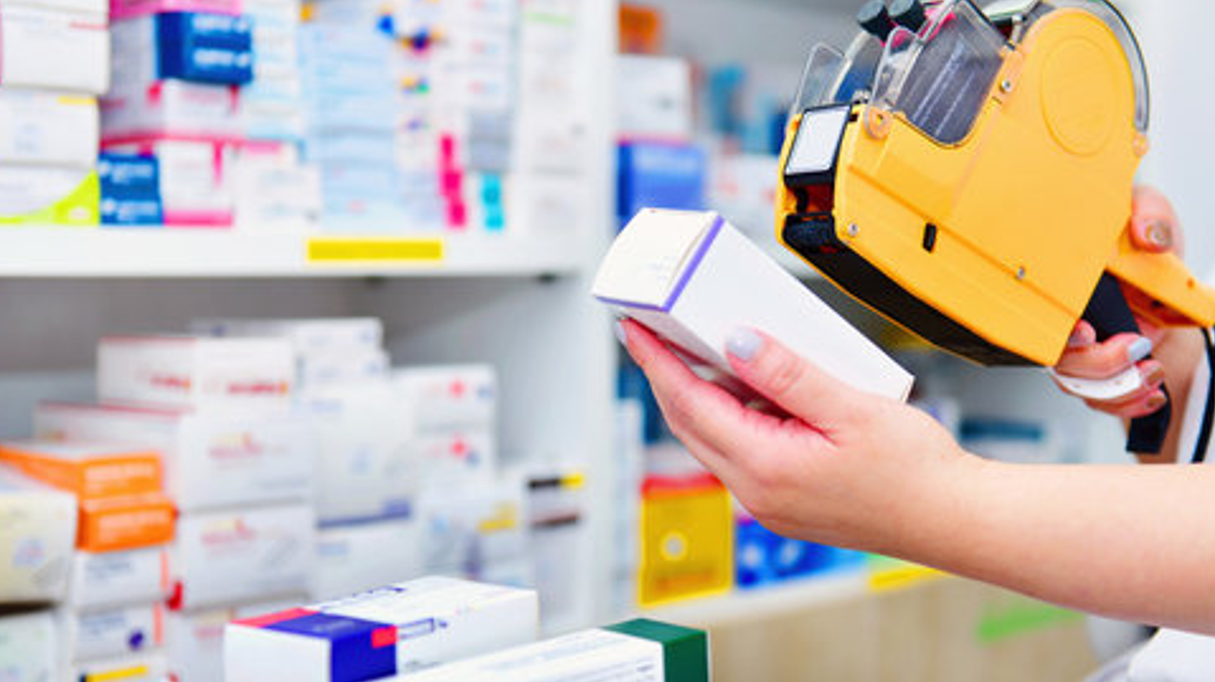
Is the orange medicine box at 84,467 in excess of 23 inches from the lens? Yes or no?
Answer:
yes
Identify whichever of pixel 1211,396 and pixel 840,617 lies farther from the camera.
Answer:
Pixel 840,617, it's more distant.
depth from camera for pixel 1018,500
A rough figure will do.
Answer:
About 33 inches from the camera.
Farther one, the yellow price labeling gun or pixel 490,510?
Answer:
That's pixel 490,510.
